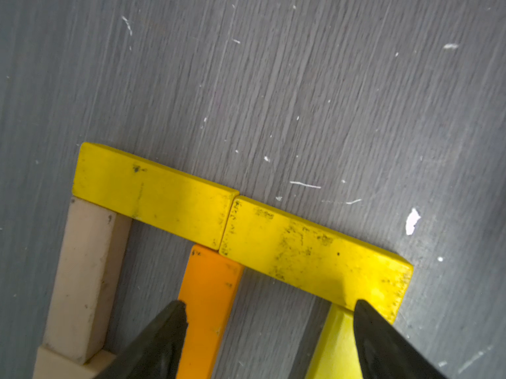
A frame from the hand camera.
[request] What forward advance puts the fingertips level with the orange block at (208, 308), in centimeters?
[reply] 1.4 cm
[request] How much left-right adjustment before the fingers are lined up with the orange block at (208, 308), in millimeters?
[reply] left by 29 mm
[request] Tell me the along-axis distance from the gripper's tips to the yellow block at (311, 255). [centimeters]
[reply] 1.9 cm
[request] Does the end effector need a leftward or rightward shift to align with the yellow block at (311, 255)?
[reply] right
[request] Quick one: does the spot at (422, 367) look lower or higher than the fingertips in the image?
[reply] lower
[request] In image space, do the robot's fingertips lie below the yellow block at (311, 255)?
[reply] yes
